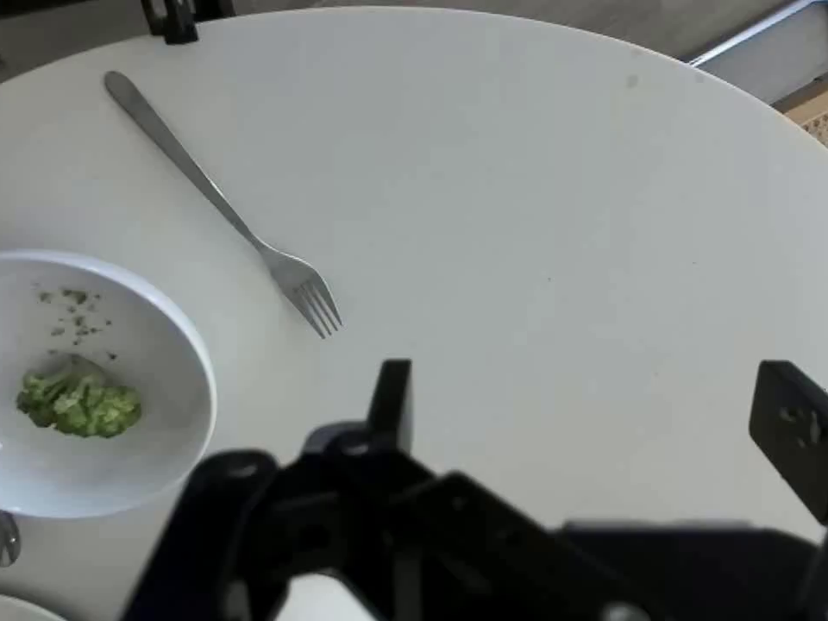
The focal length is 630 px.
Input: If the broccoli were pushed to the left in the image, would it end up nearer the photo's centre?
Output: no
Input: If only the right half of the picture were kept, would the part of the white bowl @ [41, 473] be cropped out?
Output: yes
